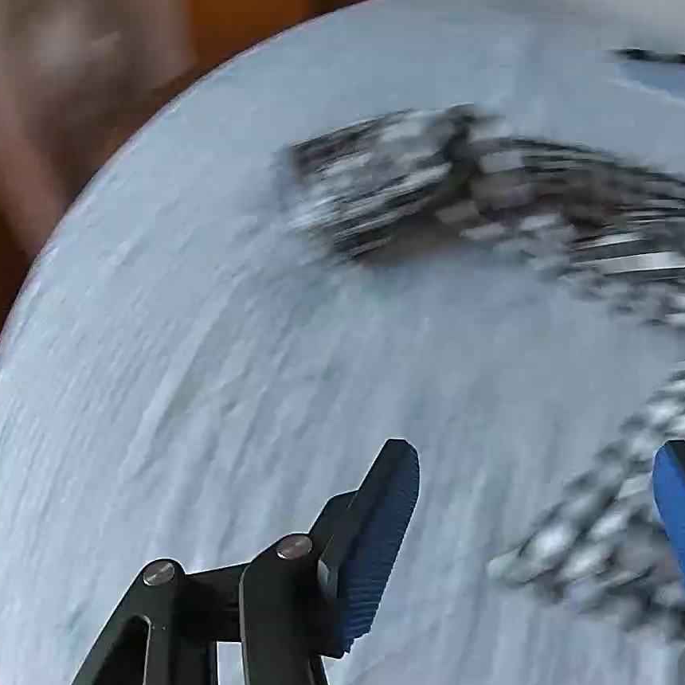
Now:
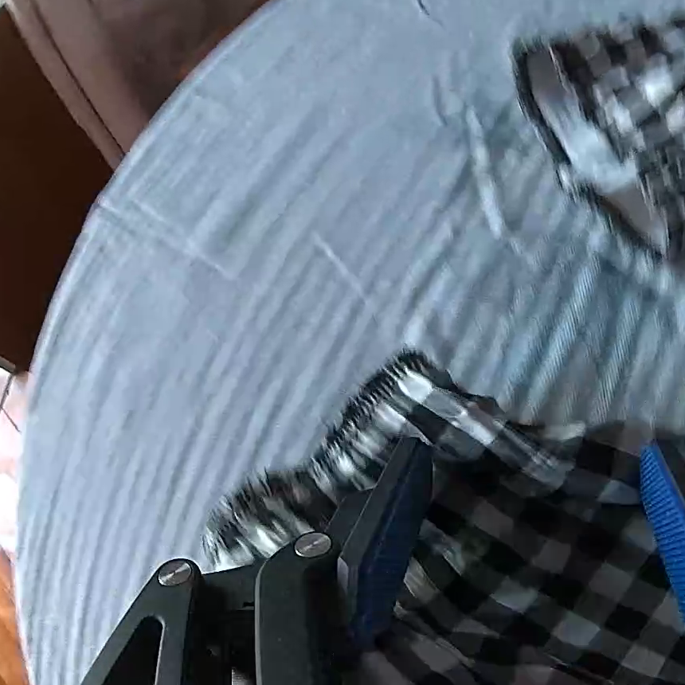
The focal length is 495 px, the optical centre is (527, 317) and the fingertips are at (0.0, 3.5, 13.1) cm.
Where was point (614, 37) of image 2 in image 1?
[329, 142]
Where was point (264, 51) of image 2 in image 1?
[141, 159]
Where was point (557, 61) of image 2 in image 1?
[298, 159]
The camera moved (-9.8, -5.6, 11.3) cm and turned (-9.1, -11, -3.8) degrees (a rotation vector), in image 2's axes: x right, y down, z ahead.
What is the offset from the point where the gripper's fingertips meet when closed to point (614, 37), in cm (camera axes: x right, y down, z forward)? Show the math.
Match in image 1: (329, 142)
Lens distortion: too large to triangulate
Depth ≈ 16.8 cm
Right of the camera ≈ 3.4 cm
Down from the camera ≈ -10.9 cm
Offset = (right, down, depth) − fingertips = (3.4, -10.9, 16.8) − (0.0, 3.5, 13.1) = (3.4, -14.4, 3.7) cm
If I closed now, would that point be between the fingertips? no
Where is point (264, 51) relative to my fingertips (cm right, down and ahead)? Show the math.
Match in image 1: (141, 159)
Lens distortion: too large to triangulate
Depth ≈ 21.0 cm
Right of the camera ≈ -14.2 cm
Down from the camera ≈ -14.4 cm
Offset = (right, down, depth) − fingertips = (-14.2, -14.4, 21.0) − (0.0, 3.5, 13.1) = (-14.2, -17.9, 7.9) cm
If I closed now, would that point be between the fingertips? no
